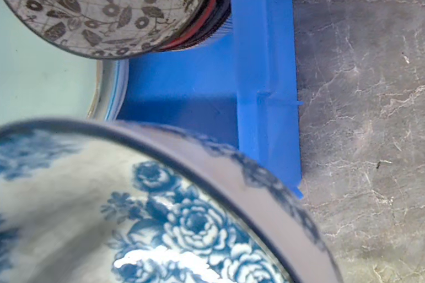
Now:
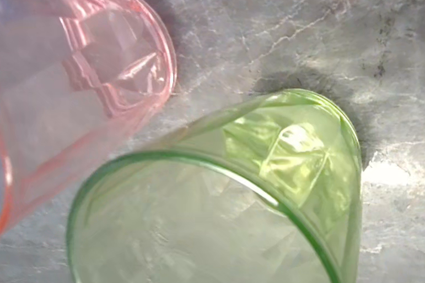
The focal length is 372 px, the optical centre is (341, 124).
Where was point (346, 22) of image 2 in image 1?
out of view
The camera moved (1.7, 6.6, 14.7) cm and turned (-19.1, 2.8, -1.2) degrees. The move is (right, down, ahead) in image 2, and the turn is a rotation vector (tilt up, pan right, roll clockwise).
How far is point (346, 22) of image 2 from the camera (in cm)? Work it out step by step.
Same point in image 1: out of view, so can't triangulate
Depth ≈ 15.9 cm
